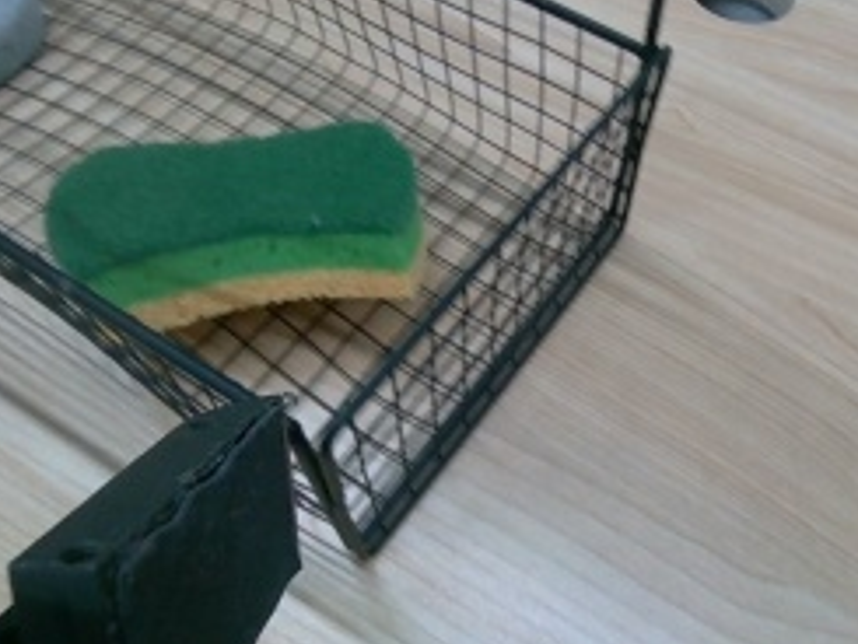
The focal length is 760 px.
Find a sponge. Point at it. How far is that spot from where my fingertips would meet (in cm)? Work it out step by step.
Where the fingertips would meet: pixel (608, 425), depth ~ 11.2 cm
Sponge: pixel (208, 232), depth ~ 20.1 cm
Forward = object depth - fingertip depth = 20.1 - 11.2 = 8.9 cm
Right of the fingertips ~ -9.9 cm
Down from the fingertips ~ -4.6 cm
Distance = sqrt(forward**2 + right**2 + down**2) = sqrt(8.9**2 + (-9.9)**2 + (-4.6)**2) = 14.1 cm
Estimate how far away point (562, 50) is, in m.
0.322
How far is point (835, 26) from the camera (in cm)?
34.3
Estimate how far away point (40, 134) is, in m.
0.276
